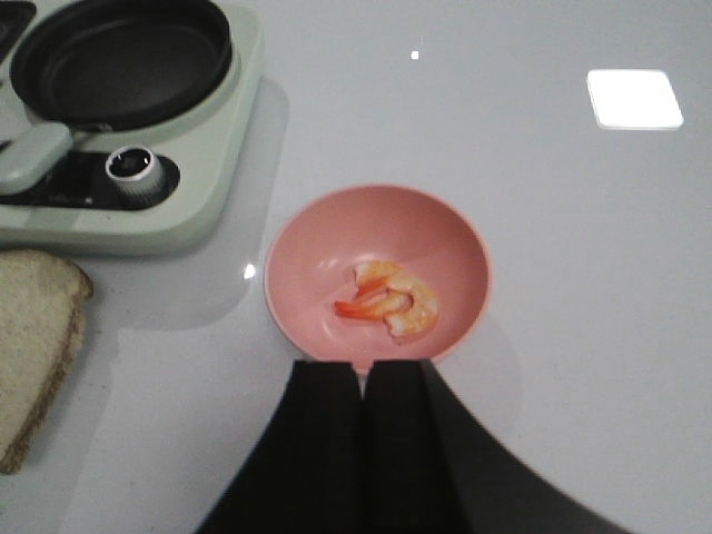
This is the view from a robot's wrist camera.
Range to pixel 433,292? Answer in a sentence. The depth of pixel 433,292 is 0.359 meters.
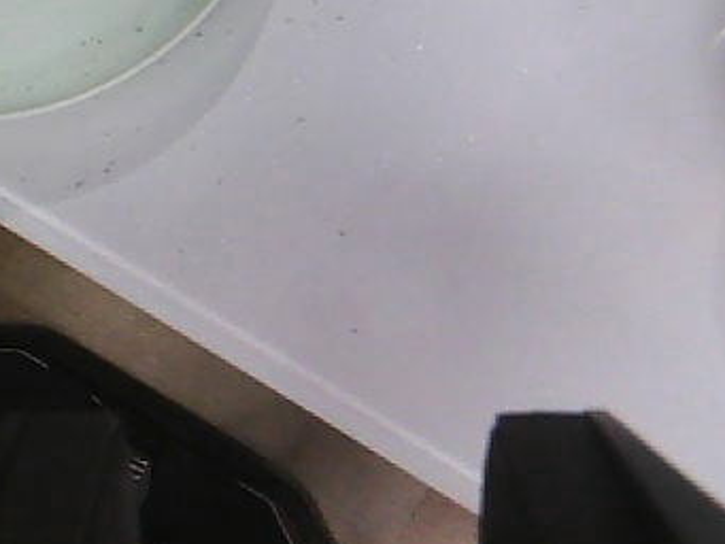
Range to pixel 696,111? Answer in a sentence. The depth of pixel 696,111 is 0.318 meters.
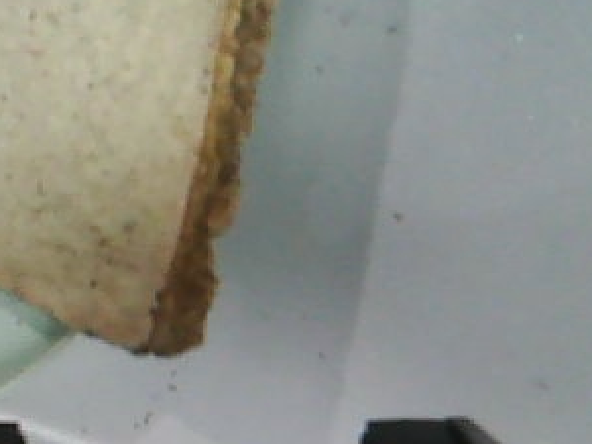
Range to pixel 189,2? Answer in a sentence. The depth of pixel 189,2 is 0.165 meters.
